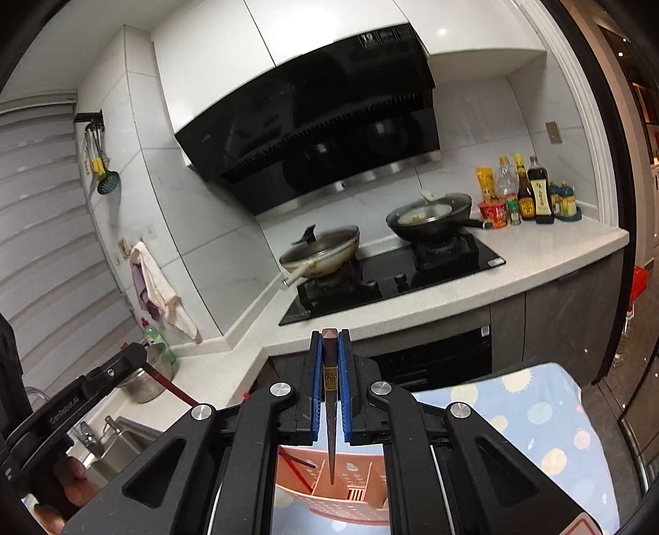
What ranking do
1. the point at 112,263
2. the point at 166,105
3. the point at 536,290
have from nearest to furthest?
the point at 536,290
the point at 166,105
the point at 112,263

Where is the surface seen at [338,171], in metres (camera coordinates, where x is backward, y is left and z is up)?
(-0.988, -0.029, 0.430)

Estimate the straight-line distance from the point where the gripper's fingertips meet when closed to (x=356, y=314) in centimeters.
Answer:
60.7

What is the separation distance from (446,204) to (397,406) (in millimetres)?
820

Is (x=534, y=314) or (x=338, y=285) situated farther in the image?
(x=338, y=285)

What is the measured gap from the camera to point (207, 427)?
0.058 m

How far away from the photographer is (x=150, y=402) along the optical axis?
2.037 feet

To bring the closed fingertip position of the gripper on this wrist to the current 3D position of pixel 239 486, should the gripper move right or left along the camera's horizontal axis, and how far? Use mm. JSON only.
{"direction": "left", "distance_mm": 22}

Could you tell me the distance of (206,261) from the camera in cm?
81.6

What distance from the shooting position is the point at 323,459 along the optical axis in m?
0.266

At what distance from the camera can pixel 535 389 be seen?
313 mm

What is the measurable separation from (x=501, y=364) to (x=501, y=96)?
1173mm

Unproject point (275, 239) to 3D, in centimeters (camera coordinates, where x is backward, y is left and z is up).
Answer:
(-126.1, 28.2, 18.6)

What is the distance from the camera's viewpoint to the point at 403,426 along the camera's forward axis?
0.198 ft

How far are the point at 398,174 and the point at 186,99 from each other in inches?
36.80

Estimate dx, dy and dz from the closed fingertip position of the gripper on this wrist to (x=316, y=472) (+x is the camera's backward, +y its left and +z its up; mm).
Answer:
(-158, 23, -245)

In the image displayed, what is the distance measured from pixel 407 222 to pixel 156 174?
0.852 meters

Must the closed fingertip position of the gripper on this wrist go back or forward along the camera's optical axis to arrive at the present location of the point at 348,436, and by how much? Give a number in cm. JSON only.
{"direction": "back", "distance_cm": 6.4}

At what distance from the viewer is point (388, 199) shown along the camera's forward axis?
1088 millimetres

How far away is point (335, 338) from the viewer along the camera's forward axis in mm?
118

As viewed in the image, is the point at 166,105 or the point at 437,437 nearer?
the point at 437,437

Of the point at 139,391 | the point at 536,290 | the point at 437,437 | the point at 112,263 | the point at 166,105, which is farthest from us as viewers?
the point at 112,263

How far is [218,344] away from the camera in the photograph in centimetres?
79.4

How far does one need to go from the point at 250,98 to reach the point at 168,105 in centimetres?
39.3

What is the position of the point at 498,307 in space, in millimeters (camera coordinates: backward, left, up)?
(-587, -459, -85)

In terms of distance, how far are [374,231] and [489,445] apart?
1.147m

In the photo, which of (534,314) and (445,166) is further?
(445,166)
